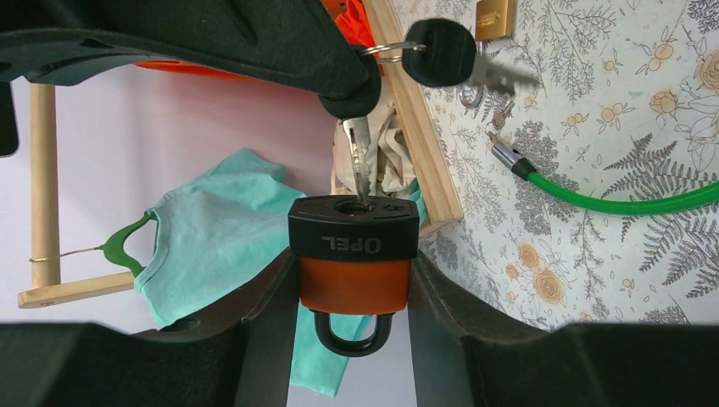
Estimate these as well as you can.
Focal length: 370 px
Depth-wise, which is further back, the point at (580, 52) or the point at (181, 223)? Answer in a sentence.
Between the point at (580, 52) and the point at (181, 223), the more distant from the lens is the point at (181, 223).
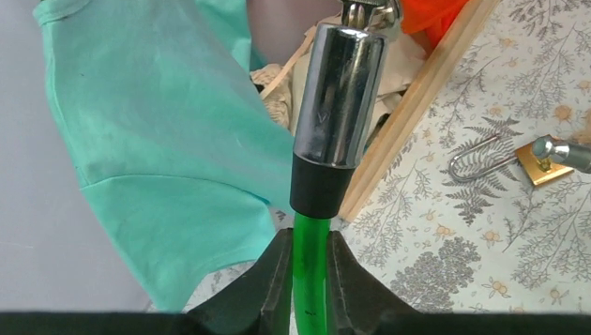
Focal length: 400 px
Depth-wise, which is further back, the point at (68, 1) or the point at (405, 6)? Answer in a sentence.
Between the point at (68, 1) and the point at (405, 6), the more distant from the lens is the point at (405, 6).
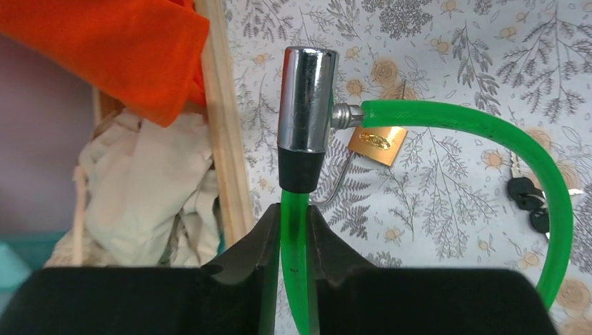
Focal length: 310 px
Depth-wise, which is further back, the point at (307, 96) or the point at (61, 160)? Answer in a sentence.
Between the point at (307, 96) and the point at (61, 160), the more distant from the lens is the point at (61, 160).
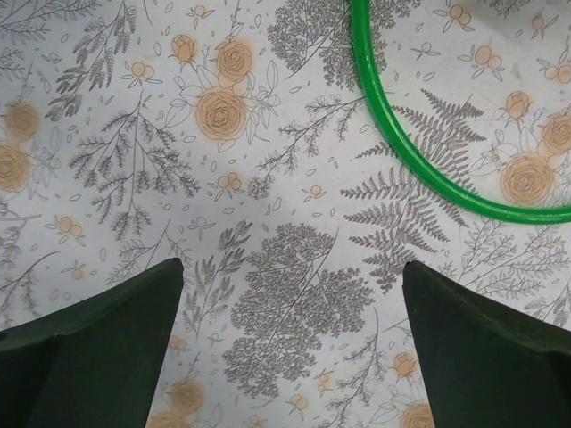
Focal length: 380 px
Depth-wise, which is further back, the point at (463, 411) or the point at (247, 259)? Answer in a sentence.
Between the point at (463, 411) and the point at (247, 259), the more distant from the lens is the point at (247, 259).
